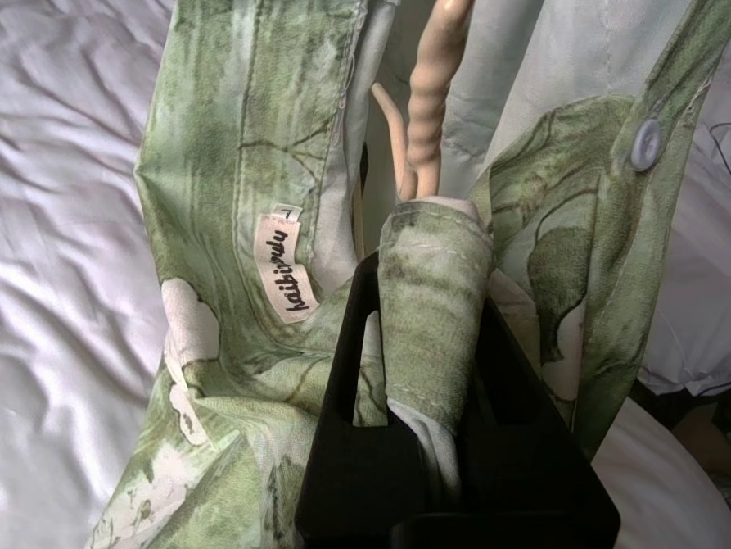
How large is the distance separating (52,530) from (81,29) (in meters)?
0.511

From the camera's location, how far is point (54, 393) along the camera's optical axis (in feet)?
1.094

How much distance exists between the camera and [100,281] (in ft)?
1.290

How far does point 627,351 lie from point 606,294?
0.017 m

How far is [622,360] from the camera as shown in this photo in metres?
0.129

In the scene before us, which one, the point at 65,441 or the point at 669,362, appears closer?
the point at 65,441

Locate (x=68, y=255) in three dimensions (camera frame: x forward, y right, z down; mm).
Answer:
(396, -226, -14)

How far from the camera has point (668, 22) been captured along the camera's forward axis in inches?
4.34

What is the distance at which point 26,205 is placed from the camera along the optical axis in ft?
1.334

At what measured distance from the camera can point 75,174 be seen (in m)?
0.443

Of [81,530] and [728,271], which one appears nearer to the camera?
[81,530]

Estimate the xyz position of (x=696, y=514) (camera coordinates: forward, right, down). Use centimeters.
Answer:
(45.9, 29.7, 21.6)

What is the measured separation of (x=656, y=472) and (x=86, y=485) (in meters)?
0.461

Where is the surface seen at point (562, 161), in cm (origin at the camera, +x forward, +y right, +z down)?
(12.4, 4.6, -2.7)

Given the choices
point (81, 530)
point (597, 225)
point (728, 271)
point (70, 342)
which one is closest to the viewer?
point (597, 225)

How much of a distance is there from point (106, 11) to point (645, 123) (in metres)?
0.661

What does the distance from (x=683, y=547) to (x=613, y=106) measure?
1.525 ft

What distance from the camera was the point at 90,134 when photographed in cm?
47.7

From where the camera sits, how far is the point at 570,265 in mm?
121

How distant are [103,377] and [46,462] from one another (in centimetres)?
6.3

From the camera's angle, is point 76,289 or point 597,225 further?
point 76,289

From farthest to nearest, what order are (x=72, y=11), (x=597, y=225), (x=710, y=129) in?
(x=710, y=129) → (x=72, y=11) → (x=597, y=225)

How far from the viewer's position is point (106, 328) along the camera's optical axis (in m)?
0.374
